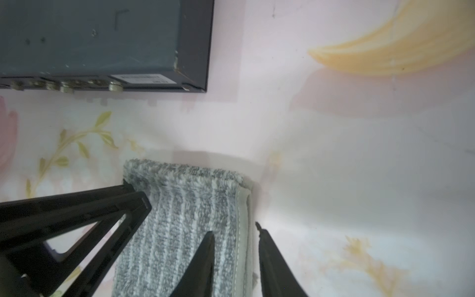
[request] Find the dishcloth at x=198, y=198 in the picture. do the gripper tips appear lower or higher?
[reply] lower
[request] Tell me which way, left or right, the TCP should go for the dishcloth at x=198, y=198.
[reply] left
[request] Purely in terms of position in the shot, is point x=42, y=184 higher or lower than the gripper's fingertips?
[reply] higher
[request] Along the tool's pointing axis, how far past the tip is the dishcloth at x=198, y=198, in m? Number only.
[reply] 0.04
